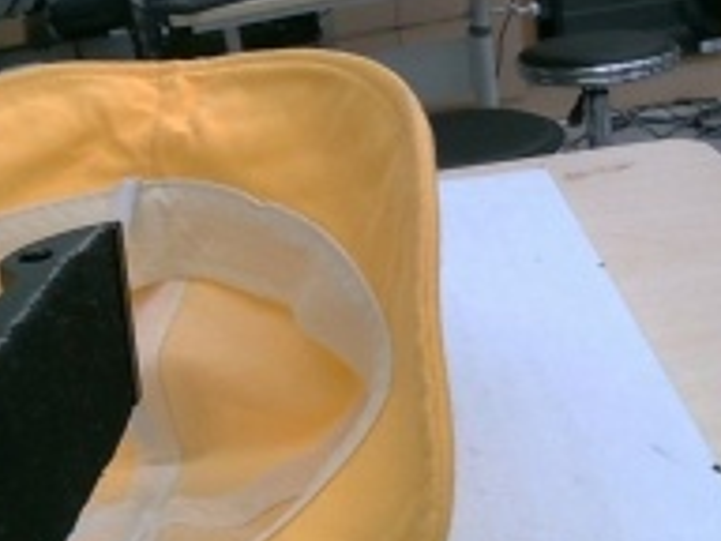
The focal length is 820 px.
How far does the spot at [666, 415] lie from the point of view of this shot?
roughly 233mm
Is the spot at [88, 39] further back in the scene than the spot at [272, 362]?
yes
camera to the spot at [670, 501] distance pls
roughly 203mm
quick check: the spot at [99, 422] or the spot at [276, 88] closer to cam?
the spot at [99, 422]
